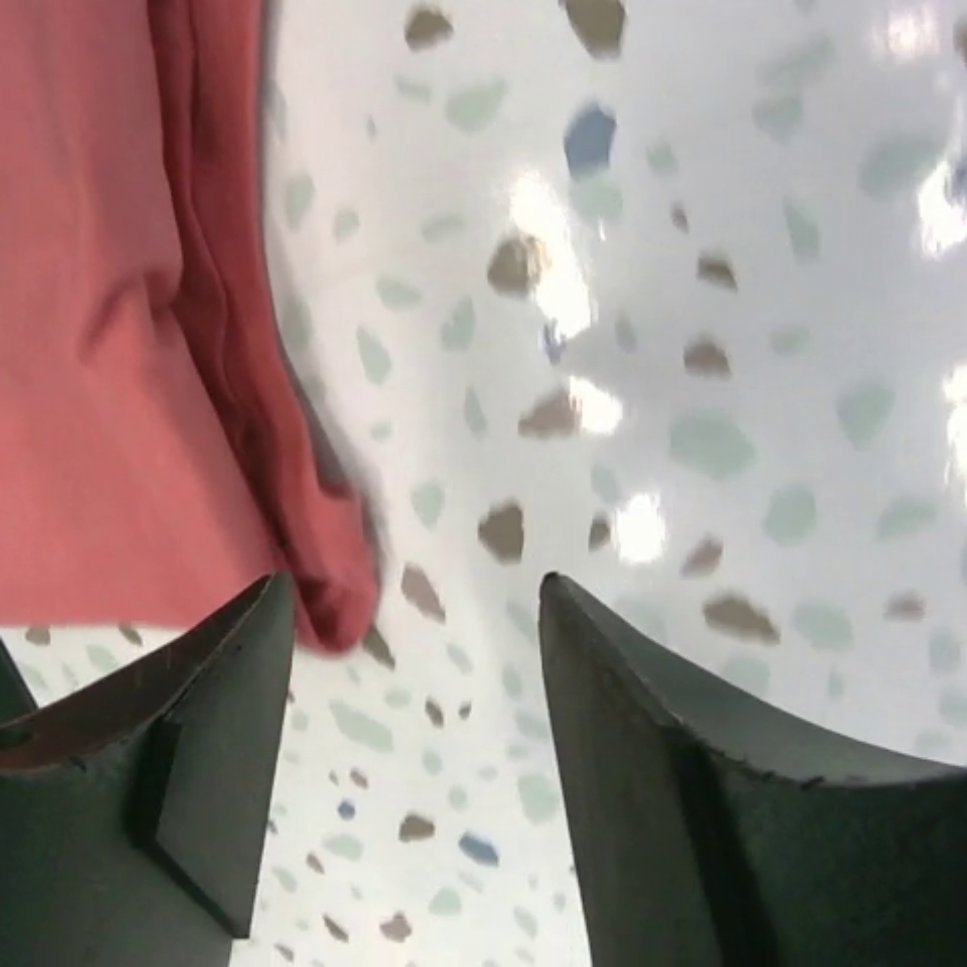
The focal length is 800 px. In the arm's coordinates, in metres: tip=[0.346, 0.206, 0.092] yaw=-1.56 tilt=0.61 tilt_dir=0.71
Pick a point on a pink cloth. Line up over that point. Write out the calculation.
Pink cloth: pixel (13, 210)
Where the gripper would land: (542, 447)
Gap right in the image ≈ -0.158 m
Gap up in the image ≈ 0.061 m
Image right, in the arm's axes = (cos(yaw), sin(yaw)) = (cos(-1.56), sin(-1.56)) = (0.011, -1.000)
Image up, in the arm's axes = (-sin(yaw), cos(yaw)) = (1.000, 0.011)
Move = gap right × image right + gap up × image up = -0.158 × (0.011, -1.000) + 0.061 × (1.000, 0.011) = (0.059, 0.159) m
Goal = tip + move = (0.346, 0.206) + (0.059, 0.159) = (0.405, 0.365) m
Length of the move = √(0.059² + 0.159²) = 0.170 m
Lined up to begin with (within 0.02 m)? 0.170 ≥ 0.02, so no
